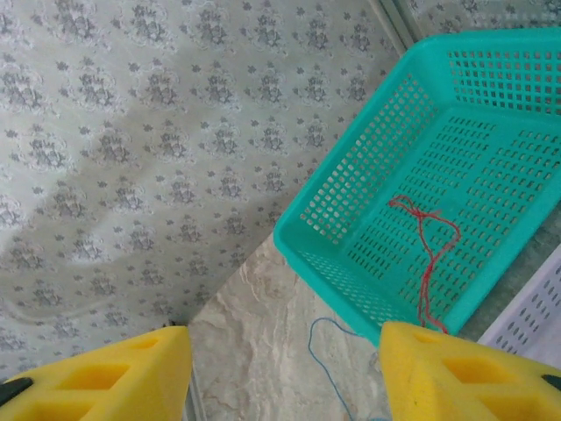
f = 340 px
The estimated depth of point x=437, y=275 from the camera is 40 cm.
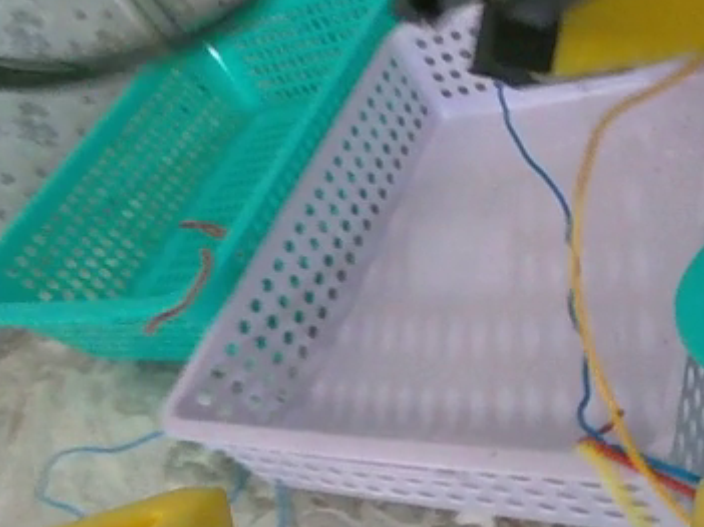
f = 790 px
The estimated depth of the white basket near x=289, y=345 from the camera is 47 cm.
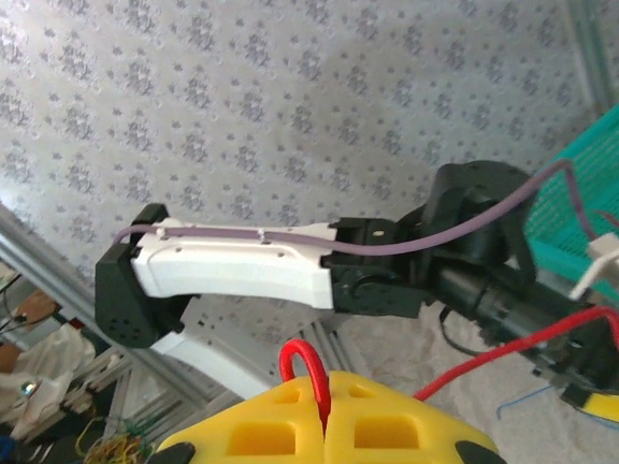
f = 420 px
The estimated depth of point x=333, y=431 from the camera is 7 cm.
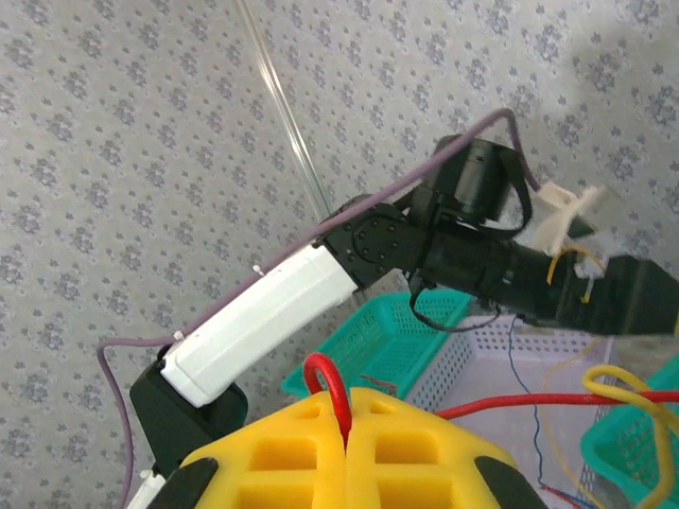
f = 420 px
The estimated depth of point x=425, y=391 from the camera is 66 cm.
